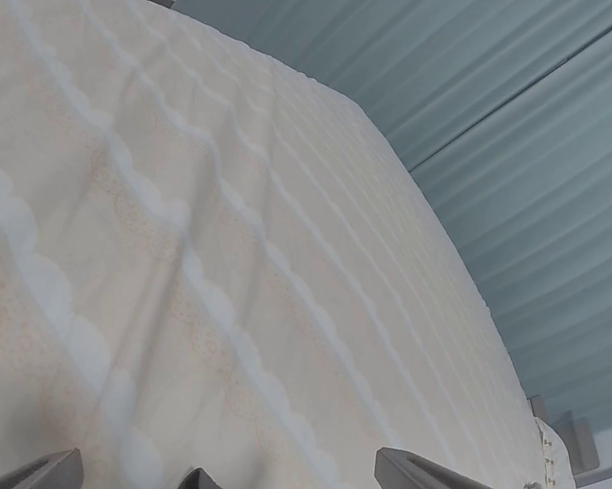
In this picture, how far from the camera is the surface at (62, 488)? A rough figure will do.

Around 0.05 m.

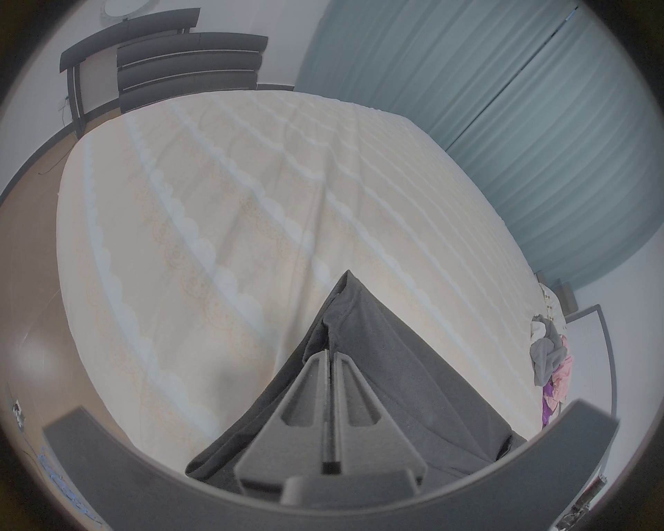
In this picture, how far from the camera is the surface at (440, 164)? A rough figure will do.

Around 0.59 m.

